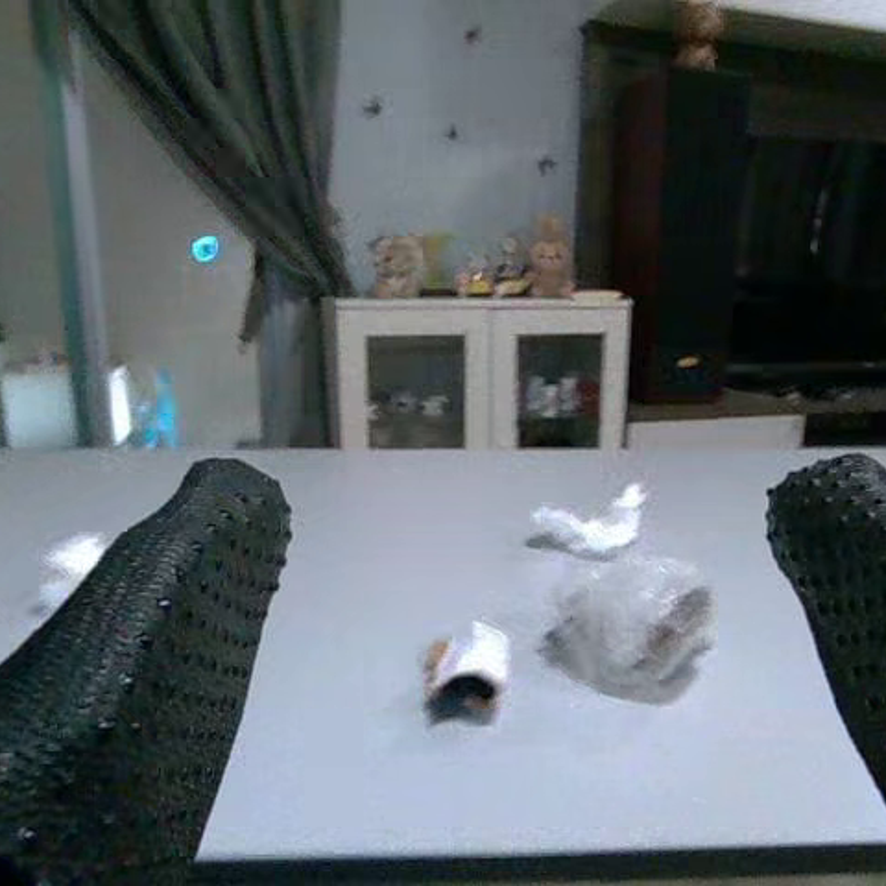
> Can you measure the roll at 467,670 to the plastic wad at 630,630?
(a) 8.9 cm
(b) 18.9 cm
a
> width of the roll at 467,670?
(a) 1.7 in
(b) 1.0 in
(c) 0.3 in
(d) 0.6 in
a
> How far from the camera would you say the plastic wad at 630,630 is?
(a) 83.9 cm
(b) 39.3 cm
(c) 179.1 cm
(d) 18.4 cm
b
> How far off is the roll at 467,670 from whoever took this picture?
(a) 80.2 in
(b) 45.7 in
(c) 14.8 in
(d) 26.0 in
c
